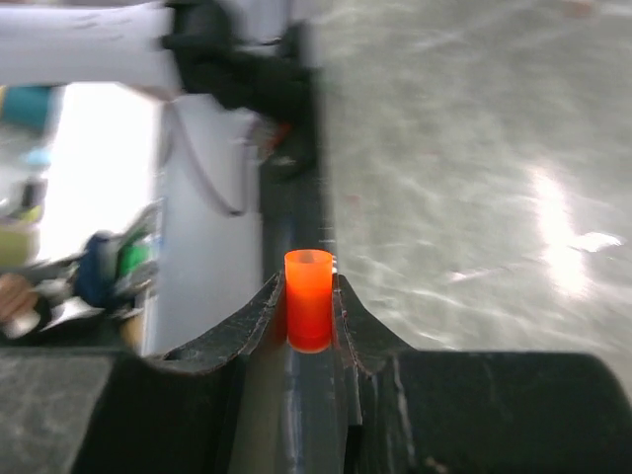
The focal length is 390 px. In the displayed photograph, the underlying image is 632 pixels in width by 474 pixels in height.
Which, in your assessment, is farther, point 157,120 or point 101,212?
point 101,212

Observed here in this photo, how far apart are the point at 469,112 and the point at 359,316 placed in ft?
0.744

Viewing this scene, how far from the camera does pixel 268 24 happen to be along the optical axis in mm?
555

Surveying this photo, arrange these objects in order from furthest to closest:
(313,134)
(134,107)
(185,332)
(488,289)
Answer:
(134,107)
(185,332)
(313,134)
(488,289)

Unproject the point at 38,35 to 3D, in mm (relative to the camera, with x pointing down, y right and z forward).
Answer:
(-170, -242, 326)

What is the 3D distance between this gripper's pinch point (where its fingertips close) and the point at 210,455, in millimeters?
108

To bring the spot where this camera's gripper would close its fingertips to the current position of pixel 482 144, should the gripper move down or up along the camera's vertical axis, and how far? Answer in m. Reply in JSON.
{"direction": "up", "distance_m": 0.080}

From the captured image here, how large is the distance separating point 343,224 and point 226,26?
21.3 centimetres

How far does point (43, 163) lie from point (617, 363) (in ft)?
7.548

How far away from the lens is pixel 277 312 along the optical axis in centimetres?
10.2

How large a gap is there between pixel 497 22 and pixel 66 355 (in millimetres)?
319

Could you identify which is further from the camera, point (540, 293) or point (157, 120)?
point (157, 120)

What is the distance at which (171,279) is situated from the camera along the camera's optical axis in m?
0.684

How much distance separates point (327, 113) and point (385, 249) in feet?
0.576

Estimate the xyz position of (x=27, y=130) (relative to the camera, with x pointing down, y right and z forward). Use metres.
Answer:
(-0.514, -1.461, 1.896)

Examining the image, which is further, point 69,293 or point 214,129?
point 69,293

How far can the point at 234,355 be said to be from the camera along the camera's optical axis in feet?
0.242

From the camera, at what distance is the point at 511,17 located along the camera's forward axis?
26.2 cm

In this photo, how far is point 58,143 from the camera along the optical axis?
168.7 centimetres

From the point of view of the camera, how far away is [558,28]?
236 mm

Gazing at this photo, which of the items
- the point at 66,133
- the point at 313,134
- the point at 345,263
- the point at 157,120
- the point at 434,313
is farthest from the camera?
the point at 66,133

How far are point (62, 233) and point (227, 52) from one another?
56.17 inches

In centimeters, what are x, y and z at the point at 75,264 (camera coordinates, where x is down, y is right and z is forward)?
(6.3, -53.7, 83.4)

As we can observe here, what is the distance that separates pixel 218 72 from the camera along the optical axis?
1.171 feet

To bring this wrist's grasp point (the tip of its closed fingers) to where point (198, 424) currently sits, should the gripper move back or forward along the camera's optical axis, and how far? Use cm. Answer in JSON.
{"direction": "back", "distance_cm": 11.2}

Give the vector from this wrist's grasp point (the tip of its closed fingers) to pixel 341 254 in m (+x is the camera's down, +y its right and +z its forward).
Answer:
(-0.001, 0.022, 0.205)

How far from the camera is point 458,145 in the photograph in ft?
0.908
